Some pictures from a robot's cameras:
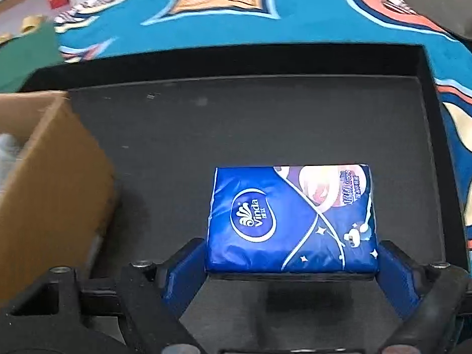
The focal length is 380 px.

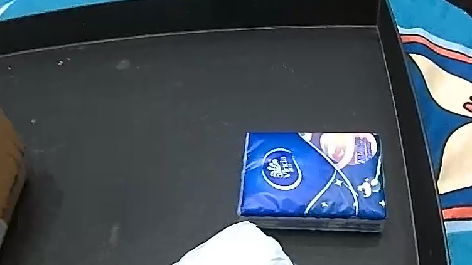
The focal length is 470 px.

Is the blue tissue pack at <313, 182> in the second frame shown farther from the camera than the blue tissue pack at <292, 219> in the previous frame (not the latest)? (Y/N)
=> Y.
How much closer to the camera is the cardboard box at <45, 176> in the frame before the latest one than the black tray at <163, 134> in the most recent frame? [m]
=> 0.113
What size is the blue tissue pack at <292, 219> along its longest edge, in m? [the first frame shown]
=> 0.061
